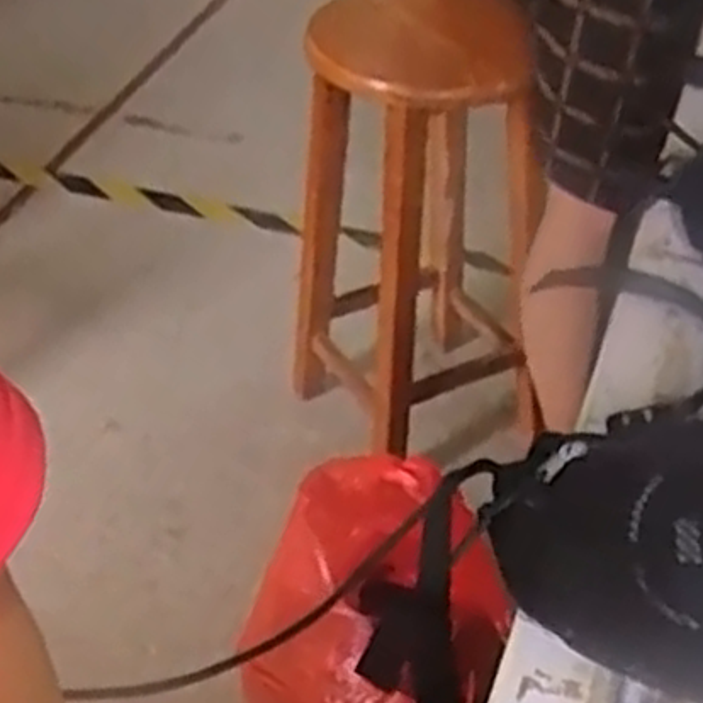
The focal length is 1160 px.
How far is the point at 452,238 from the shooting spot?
5.915 ft

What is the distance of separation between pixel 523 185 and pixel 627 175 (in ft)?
0.657

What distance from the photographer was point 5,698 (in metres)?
0.295

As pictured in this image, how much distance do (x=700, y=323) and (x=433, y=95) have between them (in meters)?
0.741

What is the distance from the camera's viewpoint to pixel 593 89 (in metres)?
1.256

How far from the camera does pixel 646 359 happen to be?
66.9cm

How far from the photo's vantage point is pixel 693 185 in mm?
777

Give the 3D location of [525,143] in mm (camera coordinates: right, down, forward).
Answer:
(207, -241, 1416)

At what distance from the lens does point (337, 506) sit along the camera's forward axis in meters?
1.326

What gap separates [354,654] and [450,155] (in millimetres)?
787

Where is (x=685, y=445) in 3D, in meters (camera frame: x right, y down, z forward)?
(0.154, 0.044, 0.532)

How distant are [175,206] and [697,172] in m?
1.715

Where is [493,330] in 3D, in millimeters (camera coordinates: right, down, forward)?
(221, -29, 1818)

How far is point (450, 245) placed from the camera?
1.820m

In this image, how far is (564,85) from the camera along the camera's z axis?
1285mm

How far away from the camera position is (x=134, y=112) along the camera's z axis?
2.693 metres
